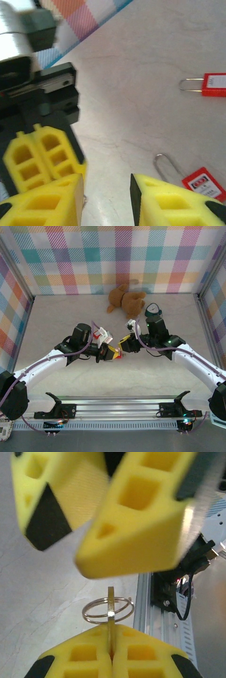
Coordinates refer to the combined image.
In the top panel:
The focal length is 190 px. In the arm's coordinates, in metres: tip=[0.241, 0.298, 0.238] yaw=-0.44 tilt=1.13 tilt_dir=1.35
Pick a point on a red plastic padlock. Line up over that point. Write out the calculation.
Red plastic padlock: pixel (217, 84)
Spot straight below the gripper: (174, 223)
Offset right in the picture ≈ 0.117 m
Offset up in the picture ≈ 0.195 m
Picture right, in the arm's axes = (cos(yaw), sin(yaw)) = (cos(-0.44), sin(-0.44)) = (0.905, -0.426)
Picture up, in the arm's axes = (-sin(yaw), cos(yaw)) = (0.426, 0.905)
Move = offset right × picture right + offset up × picture up = 0.117 × (0.905, -0.426) + 0.195 × (0.426, 0.905) = (0.189, 0.127) m
Goal = tip + move = (0.241, 0.298) + (0.189, 0.127) = (0.430, 0.425) m
Distance to move = √(0.189² + 0.127²) = 0.228 m
Lined up to begin with (within 0.02 m)? 0.228 ≥ 0.02, so no
